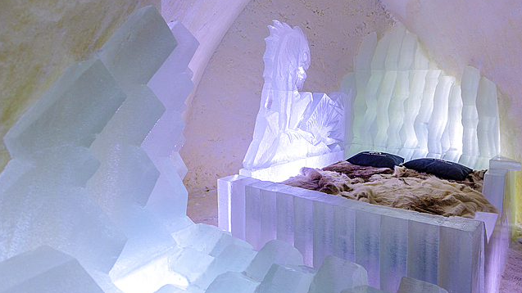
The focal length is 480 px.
viewer distance to the spot at (x=79, y=243): 191 cm
the spot at (x=80, y=225) vs the fur blanket at (x=397, y=188) farther: The fur blanket at (x=397, y=188)
3D distance between the carved ice sculpture at (x=292, y=112) and the fur blanket at (x=397, y=188): 117 cm
distance from camera to the dark pillow at (x=439, y=169): 469 cm
shallower of the spot at (x=209, y=88) and the carved ice sculpture: The carved ice sculpture
